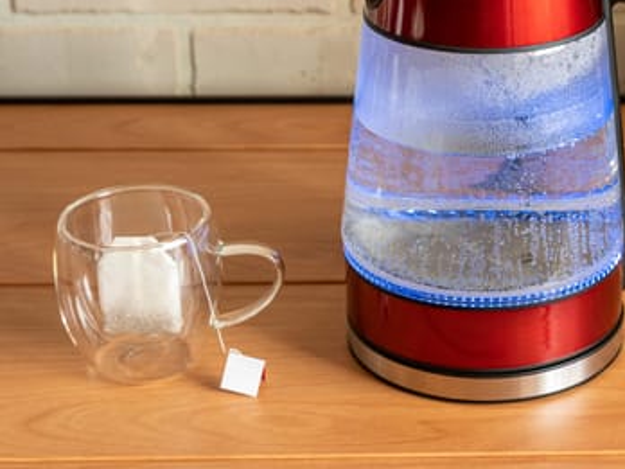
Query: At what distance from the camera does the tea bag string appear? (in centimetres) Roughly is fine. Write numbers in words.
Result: one hundred fifteen centimetres
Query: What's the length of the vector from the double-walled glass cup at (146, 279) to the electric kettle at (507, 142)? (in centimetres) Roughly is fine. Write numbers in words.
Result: twenty centimetres
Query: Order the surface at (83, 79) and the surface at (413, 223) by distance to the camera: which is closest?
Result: the surface at (413, 223)
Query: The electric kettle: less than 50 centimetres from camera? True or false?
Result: false
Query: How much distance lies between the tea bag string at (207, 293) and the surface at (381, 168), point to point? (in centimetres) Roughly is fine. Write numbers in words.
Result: twelve centimetres
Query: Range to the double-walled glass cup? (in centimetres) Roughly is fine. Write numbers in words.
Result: one hundred thirteen centimetres
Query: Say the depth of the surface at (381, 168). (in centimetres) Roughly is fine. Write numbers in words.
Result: one hundred thirteen centimetres
